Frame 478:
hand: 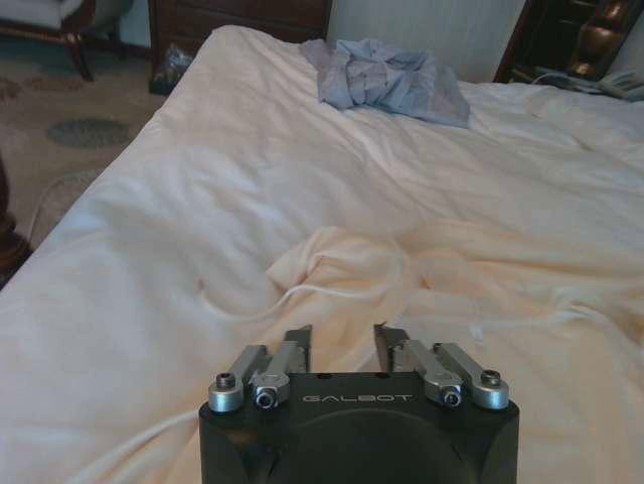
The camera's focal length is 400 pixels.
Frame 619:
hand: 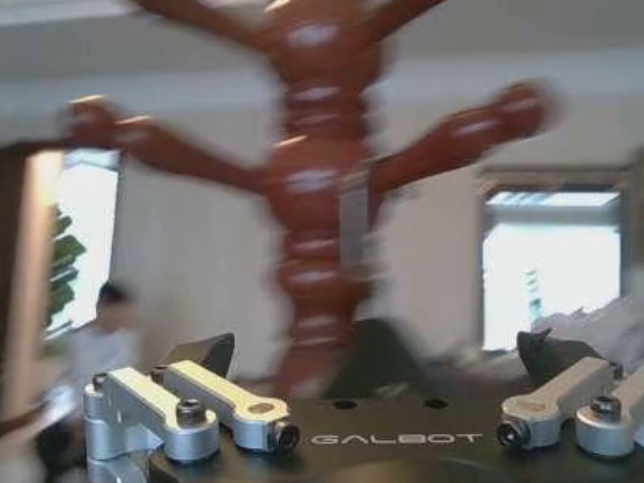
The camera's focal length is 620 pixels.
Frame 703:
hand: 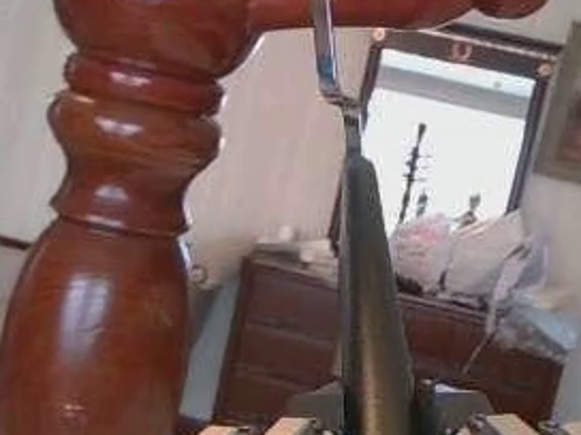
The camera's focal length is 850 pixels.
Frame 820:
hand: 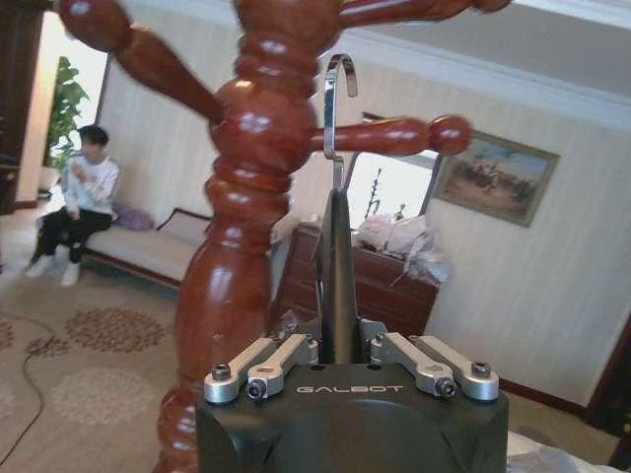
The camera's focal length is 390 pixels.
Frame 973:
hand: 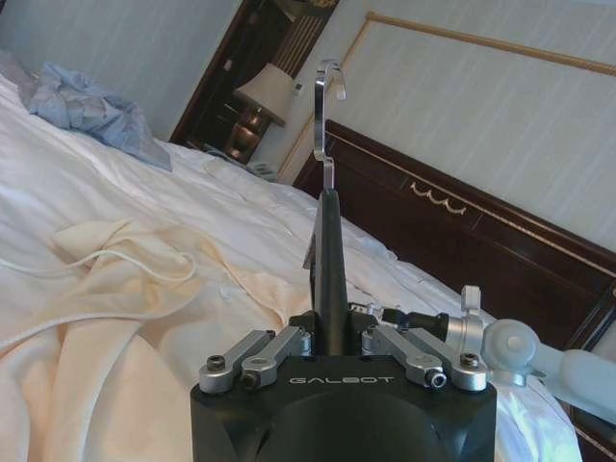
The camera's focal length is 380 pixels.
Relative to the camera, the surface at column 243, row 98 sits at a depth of 270 cm.
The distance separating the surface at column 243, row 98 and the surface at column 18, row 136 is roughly 221 cm.
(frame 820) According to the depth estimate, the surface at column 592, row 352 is 321 cm from the camera.
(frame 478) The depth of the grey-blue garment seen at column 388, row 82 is 92 cm.
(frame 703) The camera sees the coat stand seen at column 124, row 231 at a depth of 36 cm.
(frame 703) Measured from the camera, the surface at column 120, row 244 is 36 cm away.
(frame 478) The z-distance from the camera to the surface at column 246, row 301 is 38 cm.
